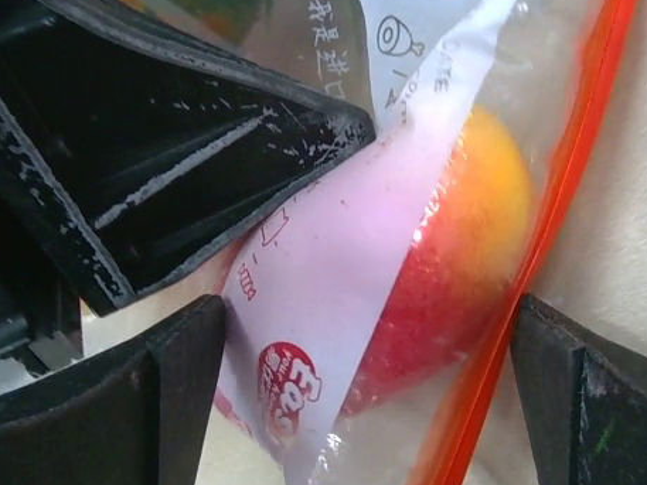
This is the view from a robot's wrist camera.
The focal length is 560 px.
Along the viewing direction, how far away is the spot at [17, 152], in centimetres? A rough figure will do. Tell me briefly.
11 cm.
How far is the spot at [10, 214] from where the picture was taken, in centimetres? A rough figure will do. Tell me briefly.
It's 11 cm away.
Guess how far the spot at [123, 207] is from the lens. Answer in centimetres. A rough figure will do. Tell me briefly.
Estimated at 12 cm.
